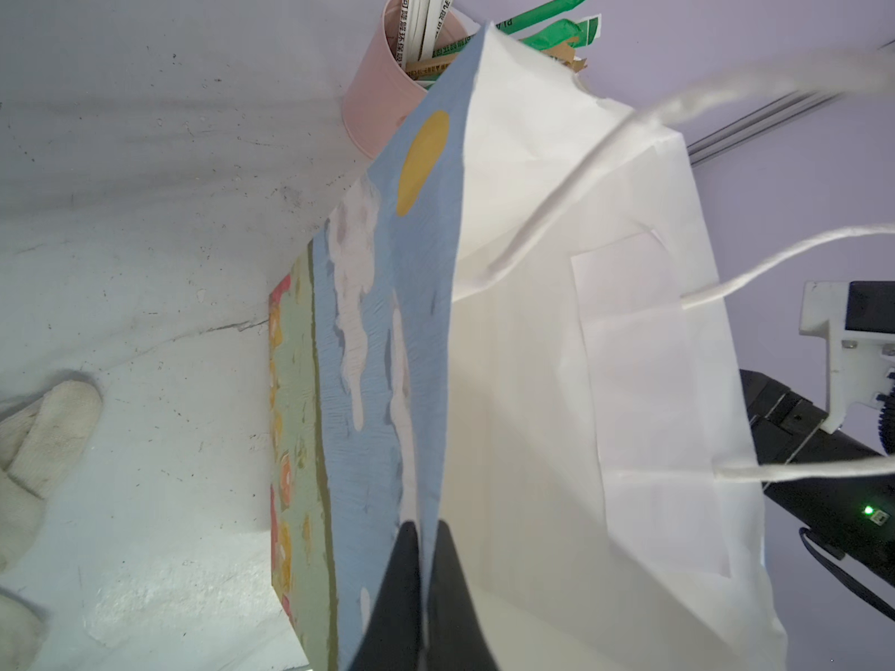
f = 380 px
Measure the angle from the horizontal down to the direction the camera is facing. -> Approximately 57 deg
